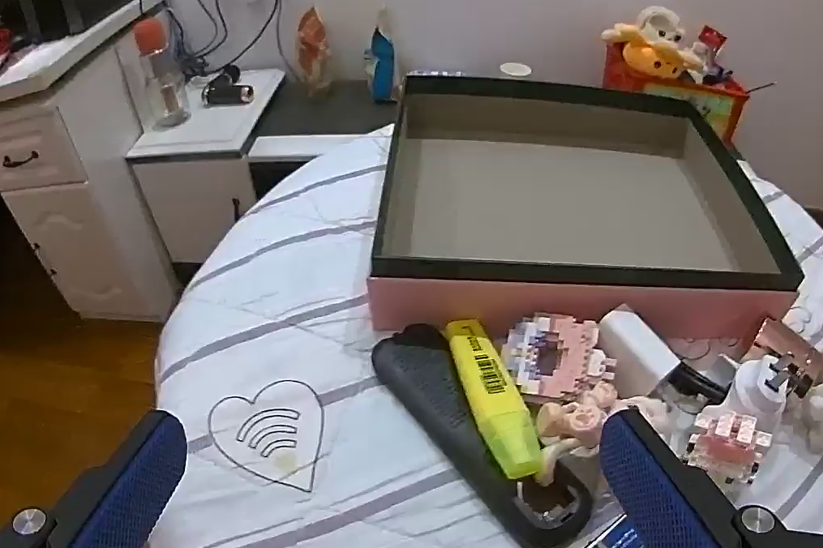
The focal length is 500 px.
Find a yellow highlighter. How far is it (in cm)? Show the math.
Position in the image: (502, 415)
Edge pixels: (471, 408), (515, 386)
Apparent size = √((515 - 471)² + (408 - 386)²) = 49 px
Actual size ≈ 2.4 cm
Depth = focal length · actual size / apparent size = 500 · 2.4 / 49 = 24.5 cm
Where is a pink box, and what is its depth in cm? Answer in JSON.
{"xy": [524, 195], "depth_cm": 38.2}
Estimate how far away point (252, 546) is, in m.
0.21
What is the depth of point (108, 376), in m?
1.11
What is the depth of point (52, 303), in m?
1.29
